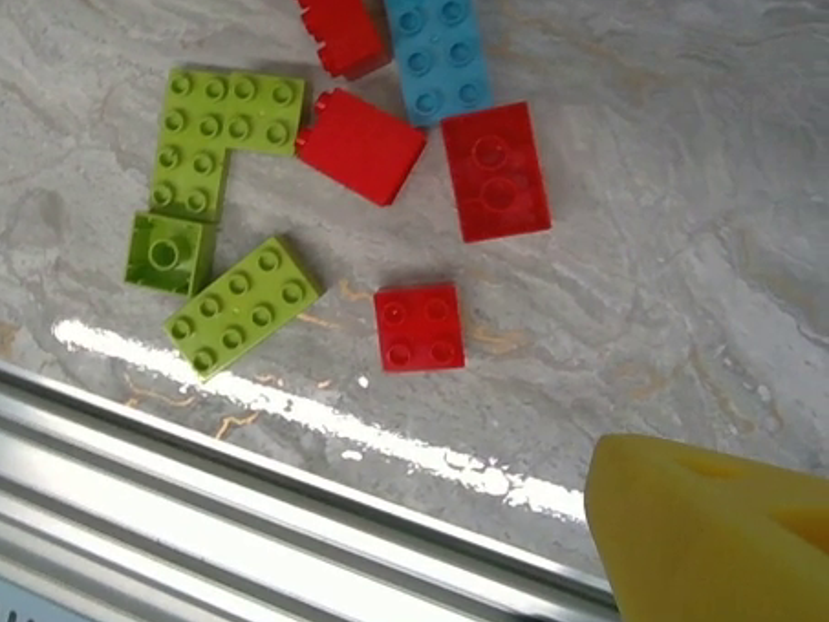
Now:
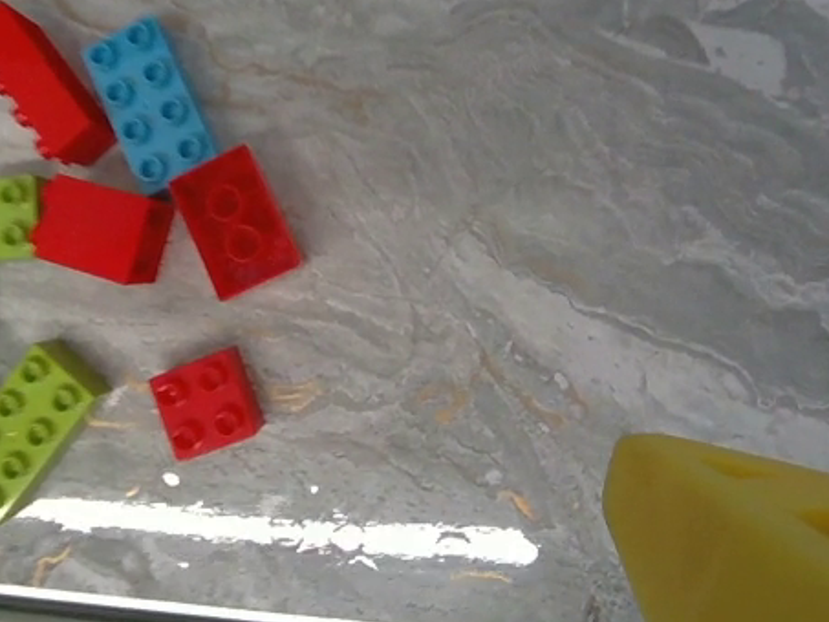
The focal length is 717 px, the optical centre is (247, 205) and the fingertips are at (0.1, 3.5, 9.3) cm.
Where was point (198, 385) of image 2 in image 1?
[423, 311]
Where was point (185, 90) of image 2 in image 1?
[477, 35]
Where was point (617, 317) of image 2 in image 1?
out of view
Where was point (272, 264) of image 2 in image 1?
[521, 221]
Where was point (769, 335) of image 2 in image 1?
out of view
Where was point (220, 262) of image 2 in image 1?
[472, 207]
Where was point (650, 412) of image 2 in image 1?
out of view
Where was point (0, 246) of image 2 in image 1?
[259, 139]
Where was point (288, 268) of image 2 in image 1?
[537, 228]
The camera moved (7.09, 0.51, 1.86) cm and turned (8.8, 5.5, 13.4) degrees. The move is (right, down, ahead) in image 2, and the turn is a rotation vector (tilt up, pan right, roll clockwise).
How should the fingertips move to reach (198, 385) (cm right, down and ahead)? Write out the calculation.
Match in image 1: (423, 311)
Lens distortion: small
Without the rotation = (423, 311) rotated by (-8.8, -5.5, -13.4) degrees = (389, 386)
Disparity in x = 389 - 198 = 191 px
Pixels from centre = 389 - 247 = 142 px
Depth = (focal length · move right - pixels from centre · move ahead) / disparity = (717 · 7.09 - 142 · 1.86) / 191 = (5083.53 - 264.12) / 191 = 4819.41 / 191 = 25.2 cm
Right of the camera = (x - centre x) · depth / focal length = (198 - 247) · 25.2 / 717 = -1.7 cm
Down from the camera = (y - centre y) · depth / focal length = (385 - 205) · 25.2 / 717 = 6.3 cm
From the fingertips = (right, down, depth) - fingertips = (-1.7, 6.3, 25.2) - (0.1, 3.5, 9.3) = (-1.8, 2.8, 15.9) cm
Between the fingers? no
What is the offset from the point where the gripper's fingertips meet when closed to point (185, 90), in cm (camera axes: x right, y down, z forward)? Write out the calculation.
Match in image 1: (477, 35)
Lens distortion: small
Without the rotation = (477, 35) rotated by (-8.8, -5.5, -13.4) degrees = (368, 112)
Disparity in x = 368 - 185 = 183 px
Pixels from centre = 368 - 247 = 121 px
Depth = (focal length · move right - pixels from centre · move ahead) / disparity = (717 · 7.09 - 121 · 1.86) / 183 = (5083.53 - 225.06) / 183 = 4858.47 / 183 = 26.5 cm
Right of the camera = (x - centre x) · depth / focal length = (185 - 247) · 26.5 / 717 = -2.3 cm
Down from the camera = (y - centre y) · depth / focal length = (90 - 205) · 26.5 / 717 = -4.3 cm
From the fingertips = (right, down, depth) - fingertips = (-2.3, -4.3, 26.5) - (0.1, 3.5, 9.3) = (-2.4, -7.8, 17.2) cm
Between the fingers? no
